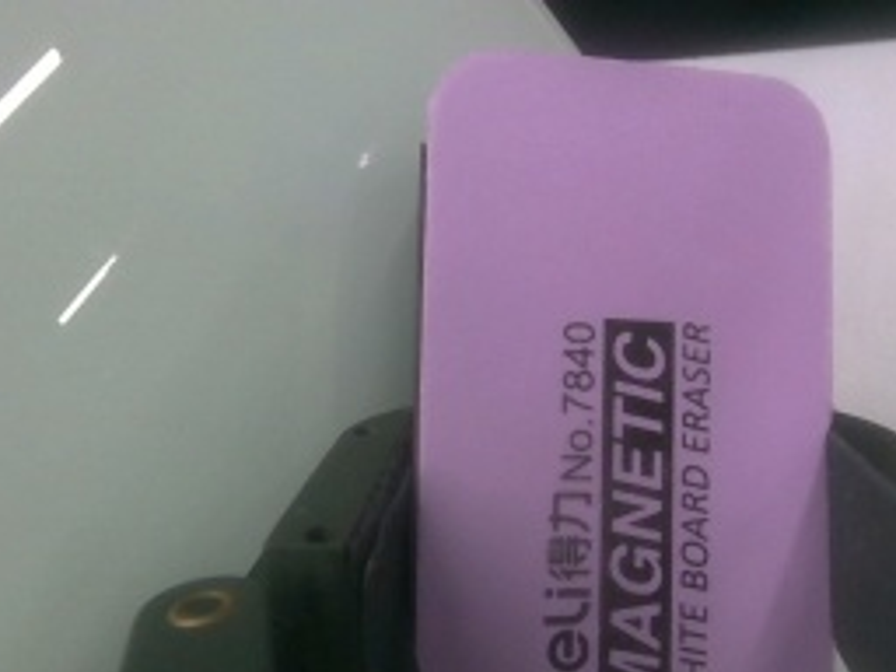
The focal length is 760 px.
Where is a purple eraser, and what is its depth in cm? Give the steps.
Pixel: (624, 642)
Edges: (418, 448), (820, 448)
Size in pixels = 820 - 418 = 402 px
Actual size ≈ 4.5 cm
Distance = focal length * actual size / size in pixels = 760 * 4.5 / 402 = 8.5 cm
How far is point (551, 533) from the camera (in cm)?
8.0
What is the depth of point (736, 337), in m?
0.086
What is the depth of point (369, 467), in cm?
8.1
